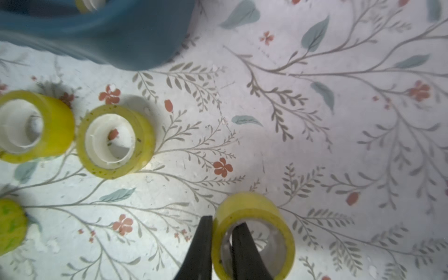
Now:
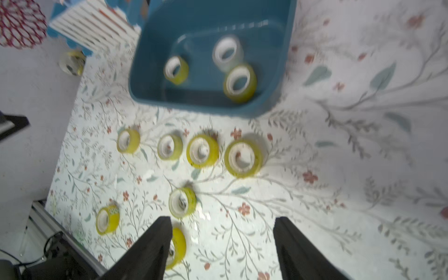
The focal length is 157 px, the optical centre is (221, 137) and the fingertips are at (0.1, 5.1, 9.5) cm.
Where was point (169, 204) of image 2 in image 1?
out of view
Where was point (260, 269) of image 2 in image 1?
out of view
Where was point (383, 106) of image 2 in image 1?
[311, 74]
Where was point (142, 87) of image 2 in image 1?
out of view
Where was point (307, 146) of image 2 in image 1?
[222, 122]
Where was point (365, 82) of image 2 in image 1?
[296, 37]
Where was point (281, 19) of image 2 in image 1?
out of view
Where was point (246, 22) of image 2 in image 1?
out of view
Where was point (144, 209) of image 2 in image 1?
out of view
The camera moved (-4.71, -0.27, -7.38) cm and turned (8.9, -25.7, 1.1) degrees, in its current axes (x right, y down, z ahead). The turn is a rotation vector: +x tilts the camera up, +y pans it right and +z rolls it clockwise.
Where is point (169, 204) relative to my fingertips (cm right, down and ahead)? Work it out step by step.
In image 1: out of view, so can't triangulate
Depth by eye: about 24.2 cm
Right of the camera: about -8.1 cm
Down from the camera: about 9.6 cm
From the fingertips = (right, down, depth) - fingertips = (-8.1, 9.6, 24.2) - (0.1, 5.1, 9.5) = (-8.2, 4.5, 14.7) cm
Between the fingers? no
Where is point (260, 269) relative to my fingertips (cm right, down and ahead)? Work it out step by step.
In image 1: out of view, so can't triangulate
Depth by eye: about 18.7 cm
Right of the camera: about 4.6 cm
Down from the camera: about 14.7 cm
From the fingertips = (right, down, depth) - fingertips = (4.6, 14.7, 18.7) - (0.1, 5.1, 9.5) = (4.5, 9.6, 9.2) cm
Between the fingers? no
